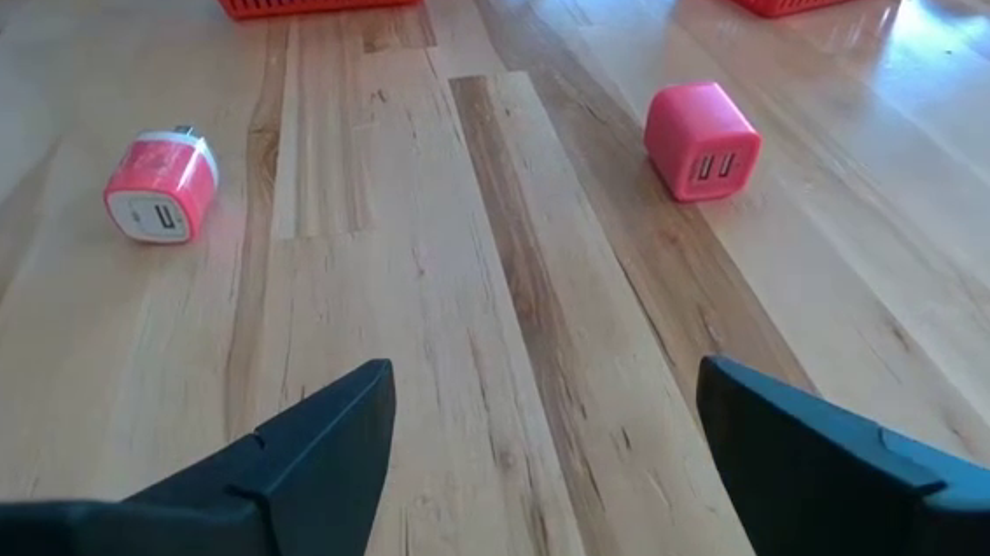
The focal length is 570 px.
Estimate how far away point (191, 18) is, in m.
0.364
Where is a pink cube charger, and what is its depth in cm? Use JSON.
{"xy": [700, 135], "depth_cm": 22.0}
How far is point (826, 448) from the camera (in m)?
0.071
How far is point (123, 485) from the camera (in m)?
0.160
